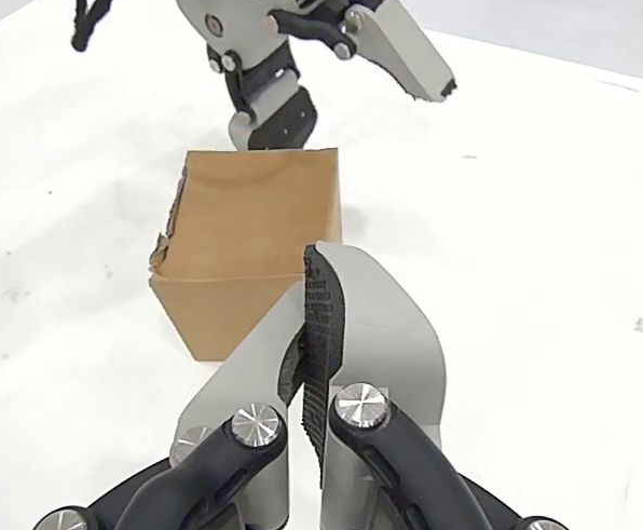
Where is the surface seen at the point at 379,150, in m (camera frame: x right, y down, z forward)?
(0.039, -0.085, 0.391)

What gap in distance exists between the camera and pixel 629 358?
26.9cm

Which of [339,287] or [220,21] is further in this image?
[220,21]

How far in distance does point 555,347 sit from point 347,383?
22.3 centimetres

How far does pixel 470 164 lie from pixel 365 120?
0.094 m

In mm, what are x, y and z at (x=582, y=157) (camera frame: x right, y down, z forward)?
(183, -77, 365)

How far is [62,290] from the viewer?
0.336 meters

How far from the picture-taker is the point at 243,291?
23.9 centimetres

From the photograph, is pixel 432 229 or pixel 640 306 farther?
pixel 432 229

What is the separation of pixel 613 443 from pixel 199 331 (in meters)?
0.212

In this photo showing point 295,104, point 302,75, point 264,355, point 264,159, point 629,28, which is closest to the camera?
point 264,355

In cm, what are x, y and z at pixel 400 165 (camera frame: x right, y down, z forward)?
(5.3, -7.1, 37.9)

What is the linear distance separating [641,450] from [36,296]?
0.359 metres

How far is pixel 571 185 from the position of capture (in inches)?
13.79

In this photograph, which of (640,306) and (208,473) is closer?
(208,473)

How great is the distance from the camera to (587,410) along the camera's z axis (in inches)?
10.03

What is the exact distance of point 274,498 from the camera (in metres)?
0.081

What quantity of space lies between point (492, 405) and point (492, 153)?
7.66 inches

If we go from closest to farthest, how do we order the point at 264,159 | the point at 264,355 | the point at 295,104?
1. the point at 264,355
2. the point at 264,159
3. the point at 295,104

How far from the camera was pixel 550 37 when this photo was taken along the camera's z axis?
1.675 meters

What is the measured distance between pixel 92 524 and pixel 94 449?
0.221 metres

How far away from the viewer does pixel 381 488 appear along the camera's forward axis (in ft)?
0.243

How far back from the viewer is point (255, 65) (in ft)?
0.887
